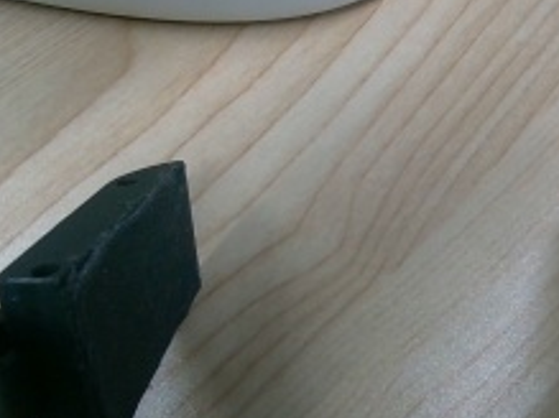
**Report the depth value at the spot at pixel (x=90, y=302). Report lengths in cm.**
6.8

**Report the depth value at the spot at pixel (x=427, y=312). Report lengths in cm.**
9.7

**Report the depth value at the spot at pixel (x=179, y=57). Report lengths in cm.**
12.8

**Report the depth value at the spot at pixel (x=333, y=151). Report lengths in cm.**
11.3

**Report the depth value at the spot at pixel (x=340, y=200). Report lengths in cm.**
10.8

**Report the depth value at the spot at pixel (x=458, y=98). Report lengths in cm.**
11.4

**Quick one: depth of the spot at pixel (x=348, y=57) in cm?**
12.2

